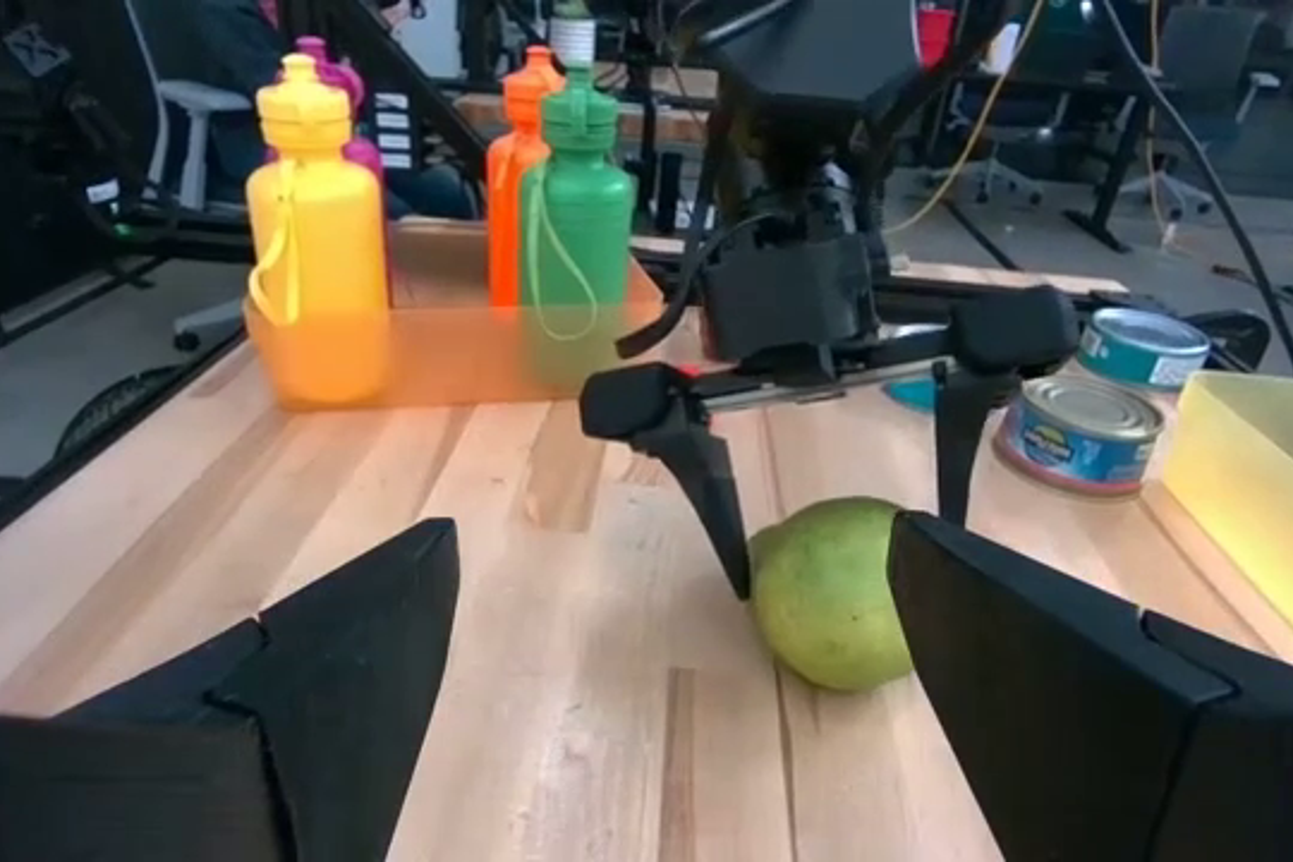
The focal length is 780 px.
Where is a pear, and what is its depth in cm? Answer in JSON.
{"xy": [836, 597], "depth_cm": 28.5}
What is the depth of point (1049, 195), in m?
4.413
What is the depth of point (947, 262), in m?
3.268
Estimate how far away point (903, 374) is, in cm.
30.4
